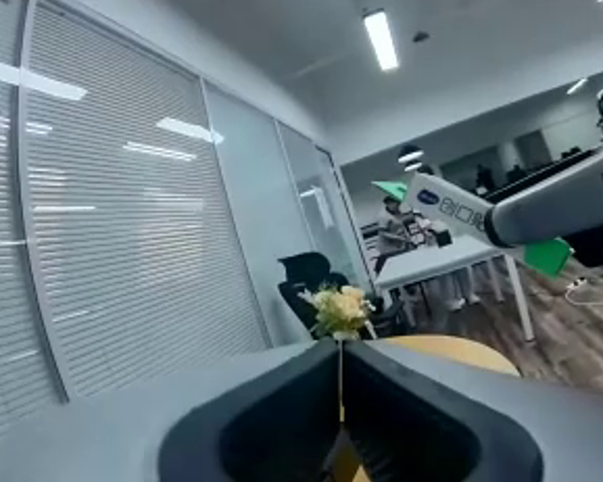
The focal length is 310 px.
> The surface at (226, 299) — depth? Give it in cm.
160.4 centimetres
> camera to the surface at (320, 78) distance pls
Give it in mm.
4284 millimetres
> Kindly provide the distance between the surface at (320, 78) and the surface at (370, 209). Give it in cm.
232.5 centimetres
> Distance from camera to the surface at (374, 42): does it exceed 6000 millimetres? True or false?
false
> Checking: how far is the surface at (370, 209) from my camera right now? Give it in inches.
207.1 inches
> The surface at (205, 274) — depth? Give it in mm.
1509 millimetres
